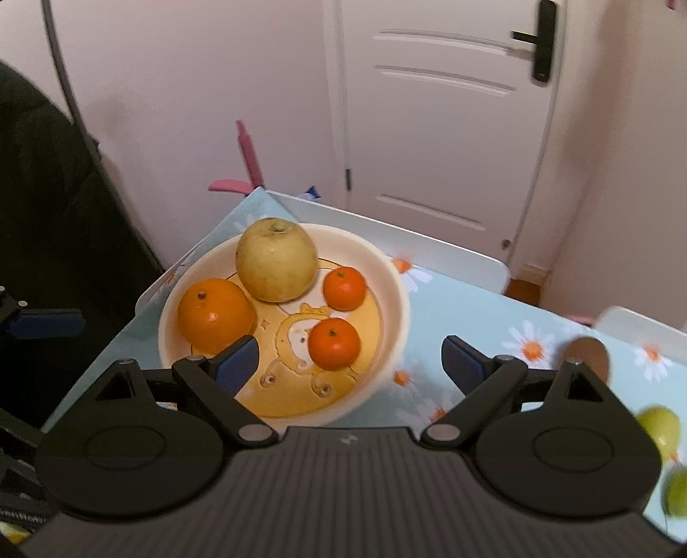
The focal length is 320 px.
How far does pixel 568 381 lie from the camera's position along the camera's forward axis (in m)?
0.069

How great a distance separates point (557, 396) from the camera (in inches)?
2.51

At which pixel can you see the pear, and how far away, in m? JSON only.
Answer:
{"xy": [277, 260], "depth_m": 0.243}

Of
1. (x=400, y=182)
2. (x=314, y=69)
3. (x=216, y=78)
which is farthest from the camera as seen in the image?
(x=400, y=182)

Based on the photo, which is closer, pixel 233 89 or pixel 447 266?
pixel 447 266

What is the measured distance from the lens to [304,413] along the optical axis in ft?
0.677

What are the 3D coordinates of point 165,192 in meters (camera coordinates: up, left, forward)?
(0.198, 0.462, 0.699)

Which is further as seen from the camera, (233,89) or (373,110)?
(373,110)

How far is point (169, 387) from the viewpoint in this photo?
8.1 centimetres

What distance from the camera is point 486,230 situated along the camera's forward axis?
1215 millimetres

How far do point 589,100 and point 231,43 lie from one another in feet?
3.487

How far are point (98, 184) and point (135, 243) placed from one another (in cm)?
13.3

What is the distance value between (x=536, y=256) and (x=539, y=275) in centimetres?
10.2

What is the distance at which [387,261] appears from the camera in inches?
10.57

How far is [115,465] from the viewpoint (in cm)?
3.9

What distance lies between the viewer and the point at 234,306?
0.227 metres

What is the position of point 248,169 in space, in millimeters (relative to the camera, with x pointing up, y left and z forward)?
(162, 160, 482)

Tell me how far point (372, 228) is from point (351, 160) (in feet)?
3.613
